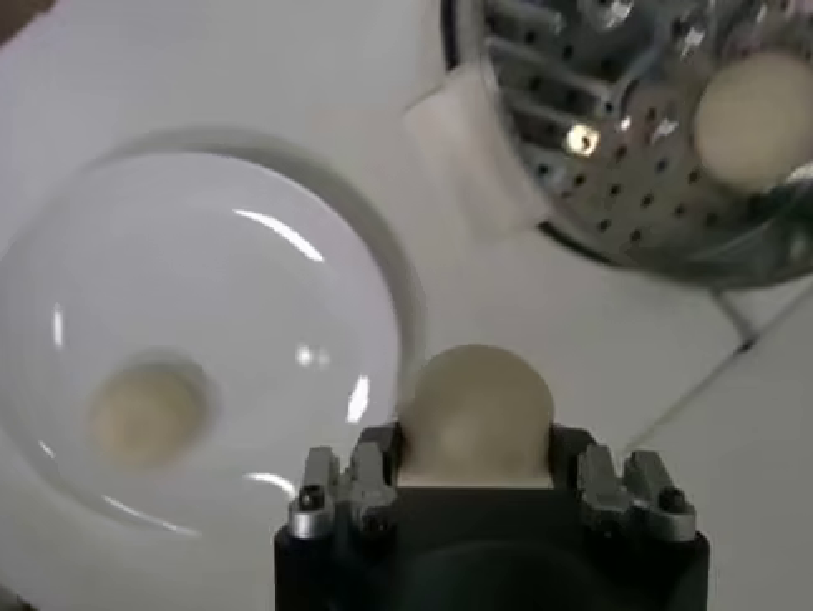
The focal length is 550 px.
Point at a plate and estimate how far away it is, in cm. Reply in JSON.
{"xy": [184, 264], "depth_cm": 43.3}
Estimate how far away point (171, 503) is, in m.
0.476
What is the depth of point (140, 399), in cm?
43.5
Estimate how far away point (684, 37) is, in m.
0.326
